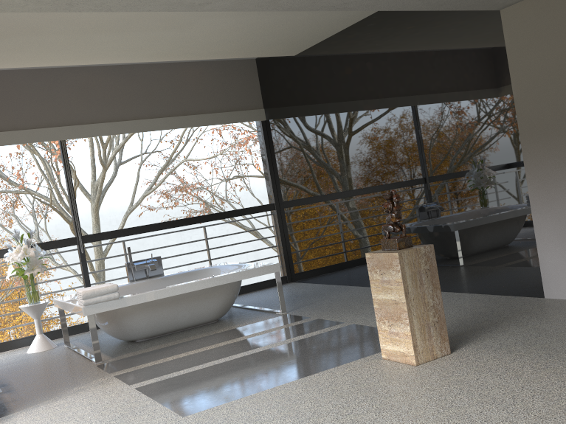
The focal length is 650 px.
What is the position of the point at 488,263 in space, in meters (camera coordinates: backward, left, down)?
(-5.70, -1.78, 0.45)

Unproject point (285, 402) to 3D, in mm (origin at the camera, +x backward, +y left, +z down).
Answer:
(-3658, -12, 1071)

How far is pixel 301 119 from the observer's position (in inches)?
311

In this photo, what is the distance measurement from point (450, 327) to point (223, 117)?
4548 mm

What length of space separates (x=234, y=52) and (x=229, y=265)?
7.62 ft

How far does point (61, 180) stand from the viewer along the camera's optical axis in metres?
8.97

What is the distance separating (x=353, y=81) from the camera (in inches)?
272

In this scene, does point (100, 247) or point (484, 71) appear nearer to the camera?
point (484, 71)

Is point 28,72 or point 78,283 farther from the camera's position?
point 78,283

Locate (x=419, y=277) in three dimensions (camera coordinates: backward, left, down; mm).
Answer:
(-4003, -834, 401)

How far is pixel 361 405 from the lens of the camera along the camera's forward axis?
3400 mm

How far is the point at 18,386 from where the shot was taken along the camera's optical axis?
519cm

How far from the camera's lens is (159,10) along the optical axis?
3758 mm

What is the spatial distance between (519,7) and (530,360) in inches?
109

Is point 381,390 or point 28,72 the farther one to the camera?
point 28,72

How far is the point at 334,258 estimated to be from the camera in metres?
7.75

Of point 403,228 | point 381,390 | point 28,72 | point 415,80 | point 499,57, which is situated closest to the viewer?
point 381,390

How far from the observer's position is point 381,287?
13.5 ft

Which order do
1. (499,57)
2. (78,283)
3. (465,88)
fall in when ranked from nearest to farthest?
(499,57) → (465,88) → (78,283)

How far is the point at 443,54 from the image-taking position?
5.78 m

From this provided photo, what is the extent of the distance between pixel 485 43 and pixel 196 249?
5.62m

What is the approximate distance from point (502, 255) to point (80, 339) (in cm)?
435

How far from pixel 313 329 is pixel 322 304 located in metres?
1.15
